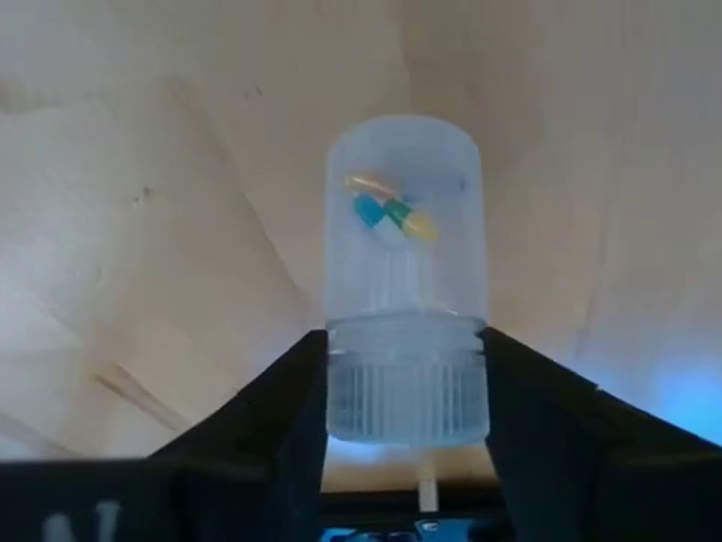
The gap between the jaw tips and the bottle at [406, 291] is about 20 mm.
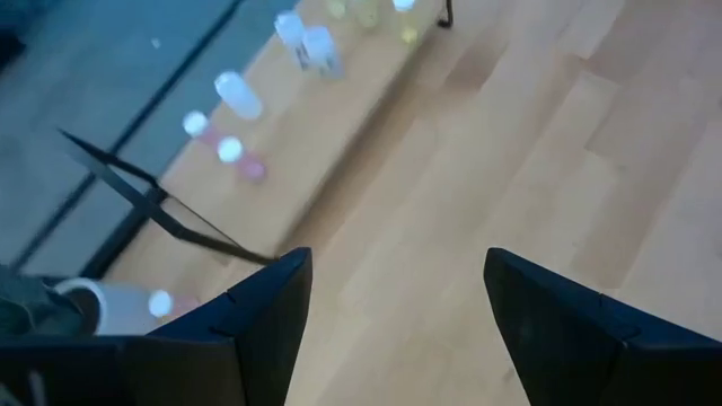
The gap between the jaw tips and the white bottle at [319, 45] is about 371 mm.
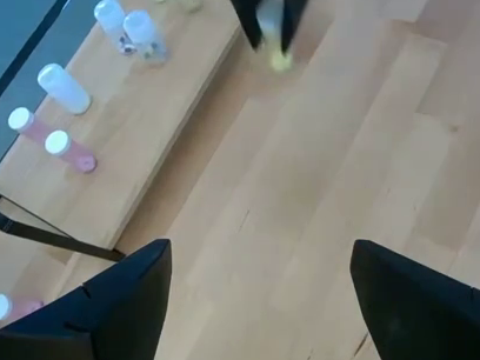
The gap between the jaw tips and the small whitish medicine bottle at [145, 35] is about 391 mm.
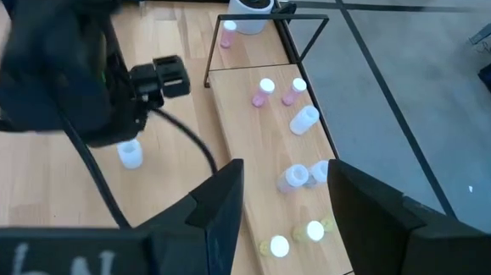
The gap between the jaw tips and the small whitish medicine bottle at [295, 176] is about 316 mm.
